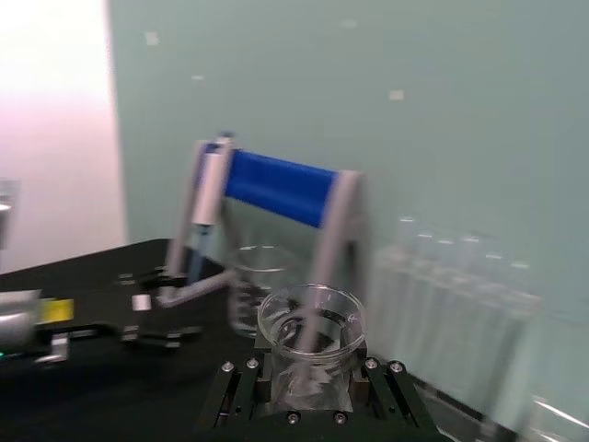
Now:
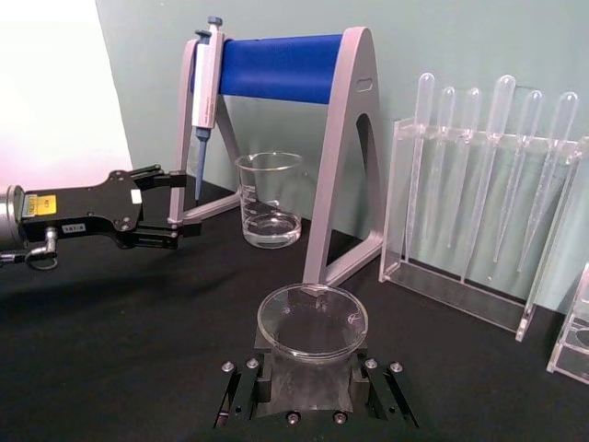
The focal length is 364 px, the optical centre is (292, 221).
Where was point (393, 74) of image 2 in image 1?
[379, 200]
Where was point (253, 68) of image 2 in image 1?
[257, 181]
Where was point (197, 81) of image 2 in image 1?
[204, 183]
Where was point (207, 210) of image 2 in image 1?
[201, 288]
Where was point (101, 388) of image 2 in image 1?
out of view
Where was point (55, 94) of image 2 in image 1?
[59, 150]
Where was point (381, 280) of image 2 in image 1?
hidden
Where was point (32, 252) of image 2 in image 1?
[45, 359]
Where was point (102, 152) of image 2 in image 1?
[96, 205]
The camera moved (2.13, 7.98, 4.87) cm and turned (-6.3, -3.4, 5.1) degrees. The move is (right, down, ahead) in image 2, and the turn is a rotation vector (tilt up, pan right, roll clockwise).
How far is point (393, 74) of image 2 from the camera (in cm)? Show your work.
Same point in image 1: (379, 200)
Lens distortion: small
Without the rotation = (379, 200) rotated by (6.3, 3.4, -5.1) degrees = (399, 150)
Disparity in y = 150 - 74 = 76 px
Pixels from centre = 150 - 221 = -71 px
Depth = (focal length * move down - pixels from centre * move ahead) / disparity = (364 * 7.98 - (-71) * 4.87) / 76 = (2904.72 - (-345.77)) / 76 = 3250.49 / 76 = 42.8 cm
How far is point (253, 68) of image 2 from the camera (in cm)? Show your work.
Same point in image 1: (257, 181)
Lens distortion: small
Without the rotation = (257, 181) rotated by (6.3, 3.4, -5.1) degrees = (273, 143)
Disparity in y = 143 - 68 = 75 px
Pixels from centre = 143 - 221 = -78 px
Depth = (focal length * move down - pixels from centre * move ahead) / disparity = (364 * 7.98 - (-78) * 4.87) / 75 = (2904.72 - (-379.86)) / 75 = 3284.58 / 75 = 43.8 cm
